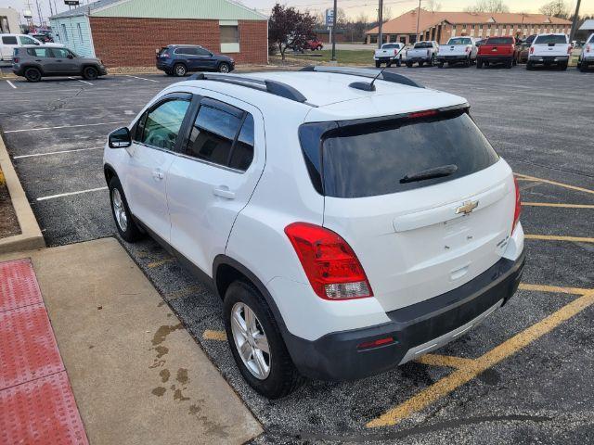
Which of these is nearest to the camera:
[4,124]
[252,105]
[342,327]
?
[342,327]

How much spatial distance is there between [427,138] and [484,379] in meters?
1.62

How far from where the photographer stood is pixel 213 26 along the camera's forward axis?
114ft

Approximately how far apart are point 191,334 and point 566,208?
492cm

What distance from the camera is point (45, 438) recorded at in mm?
2543

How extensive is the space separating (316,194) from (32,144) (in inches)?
385

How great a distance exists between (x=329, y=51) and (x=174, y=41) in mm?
34186

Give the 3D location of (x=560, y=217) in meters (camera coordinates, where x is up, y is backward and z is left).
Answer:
(0.06, -5.52, -3.17)

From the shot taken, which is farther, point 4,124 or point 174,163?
point 4,124

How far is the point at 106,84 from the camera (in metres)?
22.3

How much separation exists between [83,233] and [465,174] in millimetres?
4456

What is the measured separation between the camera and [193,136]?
328cm

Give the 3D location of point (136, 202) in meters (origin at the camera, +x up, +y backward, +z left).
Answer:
(0.19, -4.31, 1.50)

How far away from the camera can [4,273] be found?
14.4ft

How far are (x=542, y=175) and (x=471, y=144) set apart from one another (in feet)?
17.1

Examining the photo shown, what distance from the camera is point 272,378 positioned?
8.75 feet

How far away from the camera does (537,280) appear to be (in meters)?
4.14

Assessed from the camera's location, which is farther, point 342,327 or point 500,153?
point 500,153

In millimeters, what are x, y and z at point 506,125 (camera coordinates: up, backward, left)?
(2376, -11242, -5127)

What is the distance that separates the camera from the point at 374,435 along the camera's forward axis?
257 centimetres

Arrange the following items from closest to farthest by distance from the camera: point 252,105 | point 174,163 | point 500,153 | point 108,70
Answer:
1. point 252,105
2. point 174,163
3. point 500,153
4. point 108,70

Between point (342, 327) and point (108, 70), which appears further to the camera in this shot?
point (108, 70)

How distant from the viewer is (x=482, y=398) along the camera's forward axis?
282 centimetres
